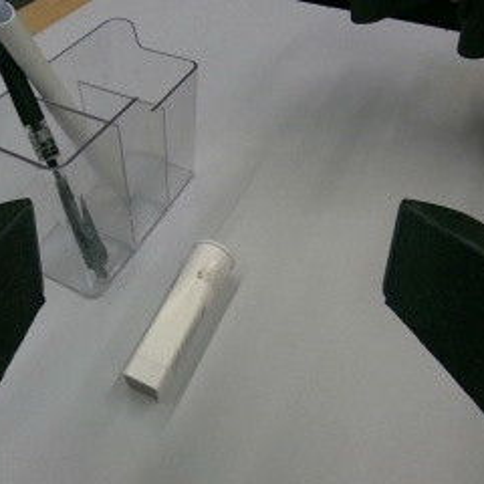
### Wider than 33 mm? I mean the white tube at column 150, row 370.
No.

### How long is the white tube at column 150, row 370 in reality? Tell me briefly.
88 mm, roughly.

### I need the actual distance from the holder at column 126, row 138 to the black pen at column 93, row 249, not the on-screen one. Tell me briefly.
Close to 60 mm.

